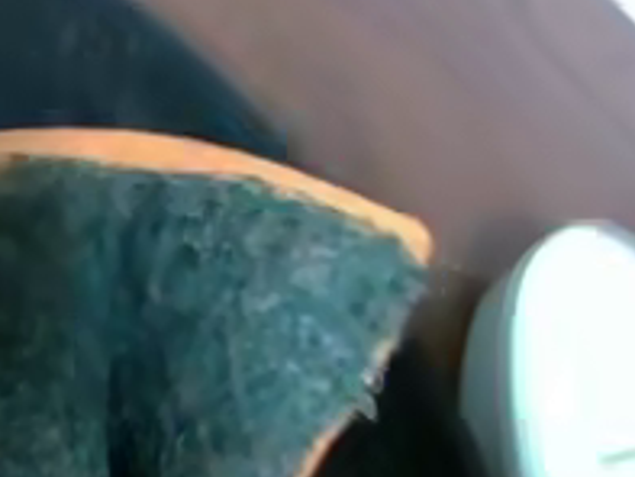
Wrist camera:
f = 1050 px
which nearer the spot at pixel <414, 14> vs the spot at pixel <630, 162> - The spot at pixel <414, 14>.
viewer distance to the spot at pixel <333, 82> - 35.7 centimeters.
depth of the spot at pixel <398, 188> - 36.7 centimeters.
